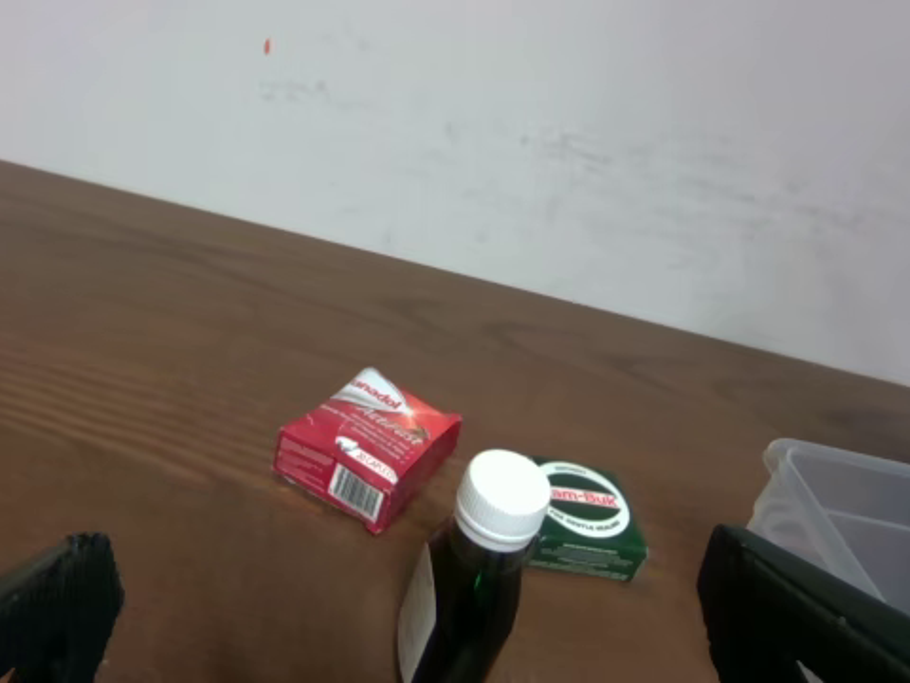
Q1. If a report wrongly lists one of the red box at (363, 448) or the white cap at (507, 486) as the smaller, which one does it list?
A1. The red box.

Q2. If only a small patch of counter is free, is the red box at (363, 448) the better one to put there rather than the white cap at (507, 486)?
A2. No.

